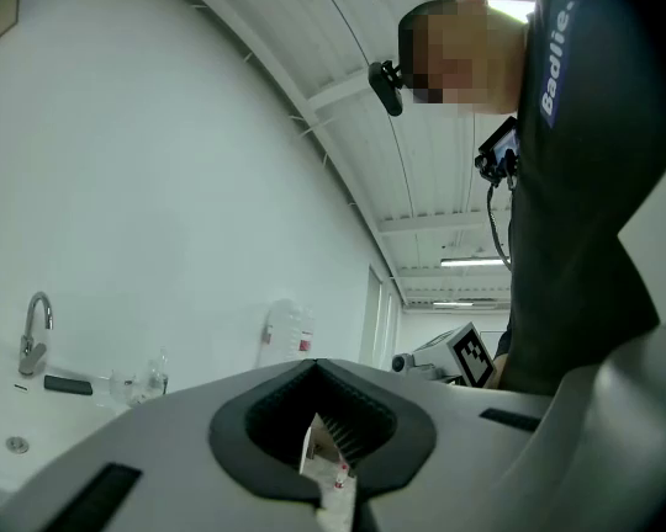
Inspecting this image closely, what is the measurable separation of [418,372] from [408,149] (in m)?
2.074

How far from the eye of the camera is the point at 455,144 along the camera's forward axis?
4.875 ft

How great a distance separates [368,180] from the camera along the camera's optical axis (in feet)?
6.909

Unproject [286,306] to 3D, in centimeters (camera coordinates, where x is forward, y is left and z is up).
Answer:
(99.3, 25.4, -22.3)

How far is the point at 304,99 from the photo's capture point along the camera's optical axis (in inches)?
45.57

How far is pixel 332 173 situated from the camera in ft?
6.243

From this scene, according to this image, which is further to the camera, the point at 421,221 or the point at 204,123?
the point at 421,221

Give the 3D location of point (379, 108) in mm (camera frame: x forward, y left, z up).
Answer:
(1335, -427, 1356)

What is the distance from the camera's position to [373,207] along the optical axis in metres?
2.515

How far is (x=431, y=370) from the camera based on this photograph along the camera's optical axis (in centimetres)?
16.1

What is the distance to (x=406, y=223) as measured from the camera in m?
2.601

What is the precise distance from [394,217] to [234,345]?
2.556 m

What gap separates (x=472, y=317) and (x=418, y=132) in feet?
15.799

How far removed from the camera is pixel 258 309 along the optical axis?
0.965 meters

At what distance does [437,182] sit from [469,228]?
33.27 inches

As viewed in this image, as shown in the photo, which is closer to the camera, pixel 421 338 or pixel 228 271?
pixel 228 271

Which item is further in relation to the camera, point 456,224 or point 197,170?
point 456,224

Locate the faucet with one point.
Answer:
[32, 357]
